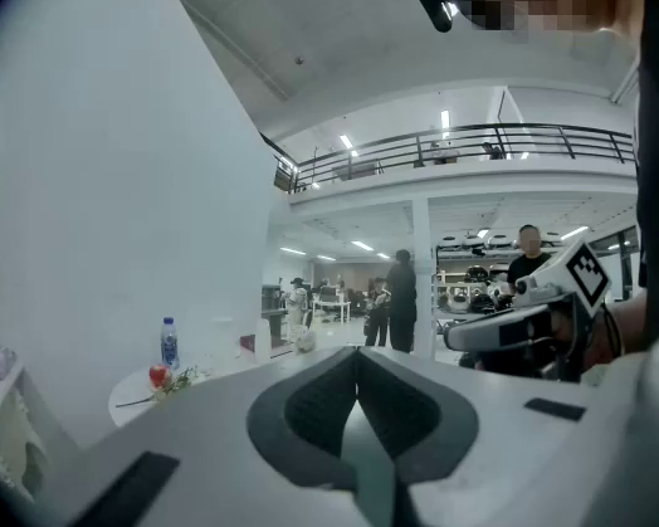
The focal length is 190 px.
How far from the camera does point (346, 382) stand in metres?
0.098

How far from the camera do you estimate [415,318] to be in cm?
233.7

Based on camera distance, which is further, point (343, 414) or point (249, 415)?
point (343, 414)

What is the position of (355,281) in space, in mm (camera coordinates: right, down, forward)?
(791, 553, 5789)

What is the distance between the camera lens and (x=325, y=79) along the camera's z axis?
11.068 ft

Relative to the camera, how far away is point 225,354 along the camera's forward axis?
65.0 cm

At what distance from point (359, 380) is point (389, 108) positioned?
18.615ft

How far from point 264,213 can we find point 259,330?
81.8 centimetres

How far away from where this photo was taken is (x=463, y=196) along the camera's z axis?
221.0 centimetres

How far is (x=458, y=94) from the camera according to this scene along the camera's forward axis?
9.664ft

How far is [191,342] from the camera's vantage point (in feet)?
2.761

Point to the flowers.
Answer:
[164, 377]

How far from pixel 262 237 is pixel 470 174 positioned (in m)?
2.755

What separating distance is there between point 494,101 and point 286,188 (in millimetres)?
5304

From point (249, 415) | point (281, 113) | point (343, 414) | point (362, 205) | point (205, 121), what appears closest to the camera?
point (249, 415)

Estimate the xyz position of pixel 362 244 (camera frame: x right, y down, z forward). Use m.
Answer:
(0.942, -0.535, 5.270)

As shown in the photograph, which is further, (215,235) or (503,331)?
(215,235)

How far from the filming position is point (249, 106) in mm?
4114
